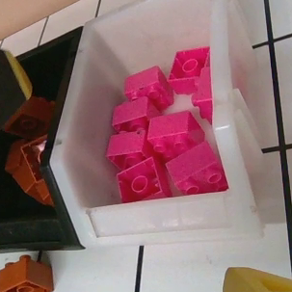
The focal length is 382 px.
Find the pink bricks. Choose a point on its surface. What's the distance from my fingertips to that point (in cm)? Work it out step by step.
Where the fingertips would meet: at (105, 291), depth ~ 9.3 cm
Pink bricks: at (165, 143), depth ~ 27.5 cm
Forward = object depth - fingertip depth = 27.5 - 9.3 = 18.2 cm
Right of the fingertips ~ 4.7 cm
Down from the fingertips ~ -4.0 cm
Total distance = sqrt(forward**2 + right**2 + down**2) = sqrt(18.2**2 + 4.7**2 + (-4.0)**2) = 19.2 cm
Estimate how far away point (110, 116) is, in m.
0.313
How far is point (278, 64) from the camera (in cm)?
28.7
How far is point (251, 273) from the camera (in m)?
0.085
